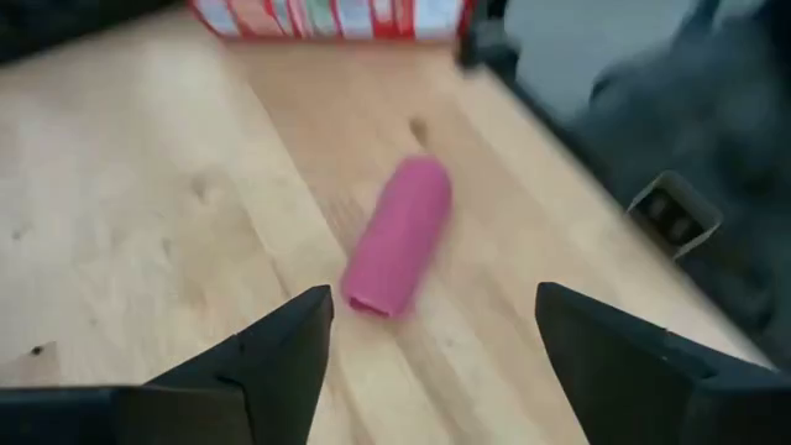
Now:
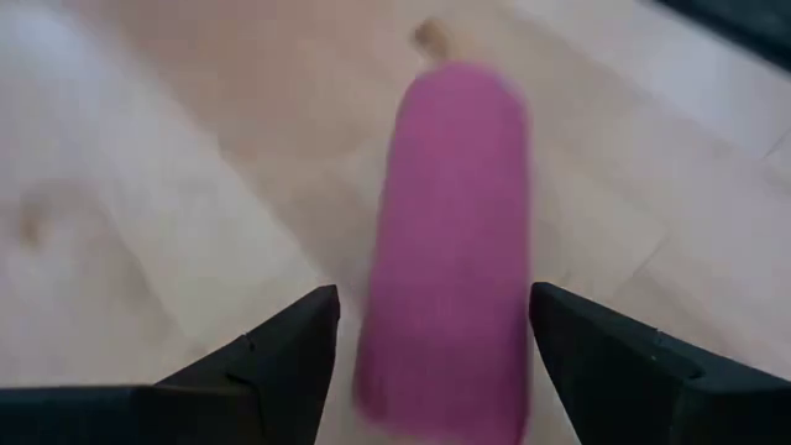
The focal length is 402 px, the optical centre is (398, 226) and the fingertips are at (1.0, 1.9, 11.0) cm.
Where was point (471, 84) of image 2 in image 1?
[424, 168]
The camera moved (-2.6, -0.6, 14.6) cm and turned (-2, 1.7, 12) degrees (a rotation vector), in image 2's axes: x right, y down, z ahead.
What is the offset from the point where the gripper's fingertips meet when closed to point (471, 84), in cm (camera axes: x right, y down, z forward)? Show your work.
Same point in image 1: (424, 168)
Lens distortion: small
Without the rotation = (424, 168) rotated by (2, -1.7, -12) degrees = (398, 151)
Parallax in x = 398 - 471 = -73 px
Pixels from centre = 398 - 398 = 0 px
Depth = (focal length · move right - pixels from centre · move ahead) / parallax = (402 · (-2.6) - 0 · 14.6) / (-73) = (-1045.2 - 0) / (-73) = -1045.2 / (-73) = 14.3 cm
Right of the camera = (x - centre x) · depth / focal length = (471 - 398) · 14.3 / 402 = 2.6 cm
Down from the camera = (y - centre y) · depth / focal length = (84 - 226) · 14.3 / 402 = -5.1 cm
From the fingertips = (right, down, depth) - fingertips = (2.6, -5.1, 14.3) - (1.0, 1.9, 11.0) = (1.6, -7.0, 3.3) cm
Between the fingers? no
